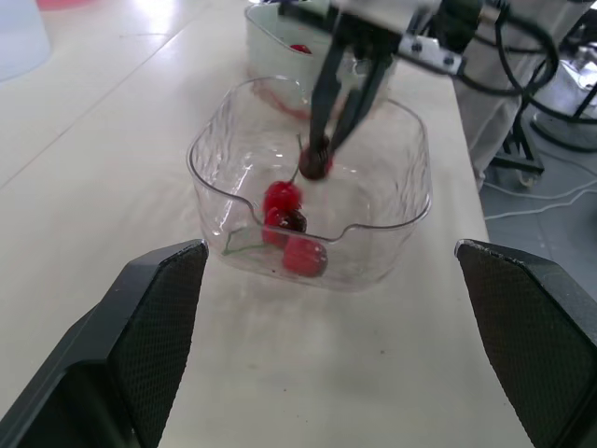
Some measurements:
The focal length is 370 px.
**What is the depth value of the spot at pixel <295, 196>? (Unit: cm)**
25.9 cm

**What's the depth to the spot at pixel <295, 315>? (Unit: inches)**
9.3 in

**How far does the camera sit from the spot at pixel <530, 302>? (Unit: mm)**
70 mm

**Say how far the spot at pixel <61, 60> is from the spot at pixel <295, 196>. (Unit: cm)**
37.1 cm

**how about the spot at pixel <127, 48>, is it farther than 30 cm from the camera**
yes

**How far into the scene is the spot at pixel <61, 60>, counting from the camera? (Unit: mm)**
429 mm

